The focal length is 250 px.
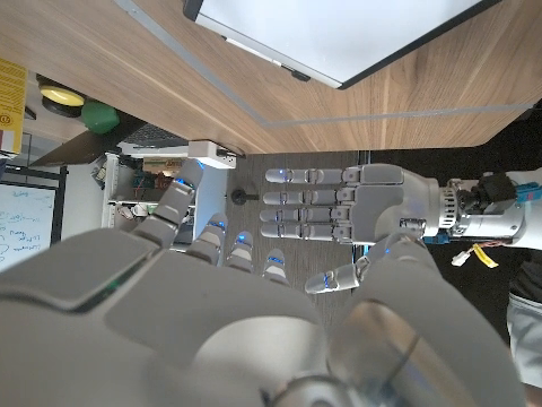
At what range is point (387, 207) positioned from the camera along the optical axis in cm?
26.9

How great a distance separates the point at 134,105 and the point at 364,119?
442 millimetres

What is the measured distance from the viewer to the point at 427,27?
23.1cm

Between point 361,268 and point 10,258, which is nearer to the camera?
point 361,268

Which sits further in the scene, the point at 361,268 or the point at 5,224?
the point at 5,224

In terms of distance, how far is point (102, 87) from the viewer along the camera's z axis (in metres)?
0.448

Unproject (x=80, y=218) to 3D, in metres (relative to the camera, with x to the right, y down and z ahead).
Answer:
(-1.411, 0.108, 1.962)

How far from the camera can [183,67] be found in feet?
1.192

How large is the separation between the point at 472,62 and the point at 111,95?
0.562 metres

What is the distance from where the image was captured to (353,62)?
28.9 cm

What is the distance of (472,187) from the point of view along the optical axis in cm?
24.1

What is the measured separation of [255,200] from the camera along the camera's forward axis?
1402 mm

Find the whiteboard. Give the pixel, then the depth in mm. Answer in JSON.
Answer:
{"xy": [338, 27], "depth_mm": 243}

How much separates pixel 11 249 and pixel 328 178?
6.397ft

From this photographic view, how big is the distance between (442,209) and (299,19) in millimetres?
226

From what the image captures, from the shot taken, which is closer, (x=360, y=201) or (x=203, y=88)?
(x=360, y=201)

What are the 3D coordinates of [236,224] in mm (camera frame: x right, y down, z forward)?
(-186, 108, 1399)

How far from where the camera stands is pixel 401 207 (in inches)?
10.49
